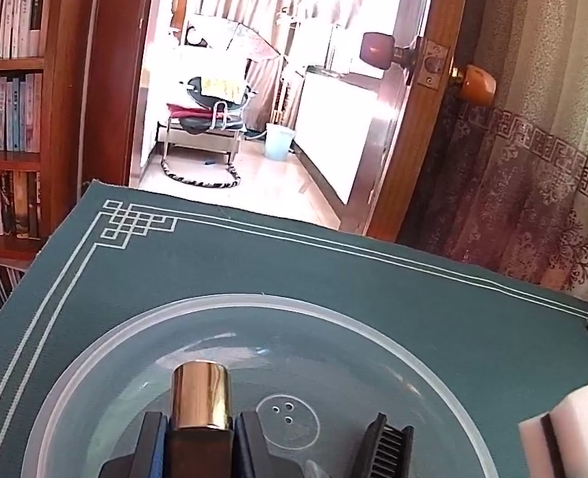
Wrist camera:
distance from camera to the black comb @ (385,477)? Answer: approx. 0.180 m
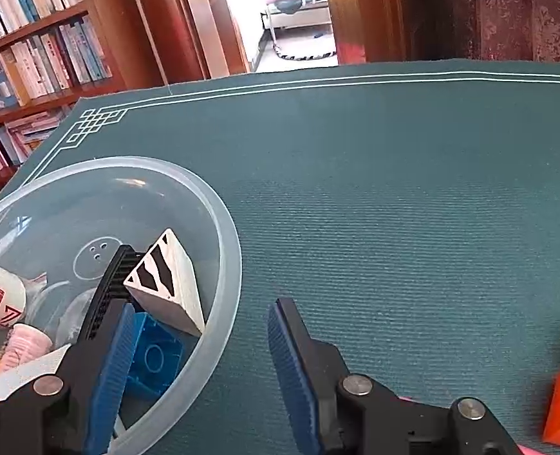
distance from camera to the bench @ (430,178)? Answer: approx. 0.248 m
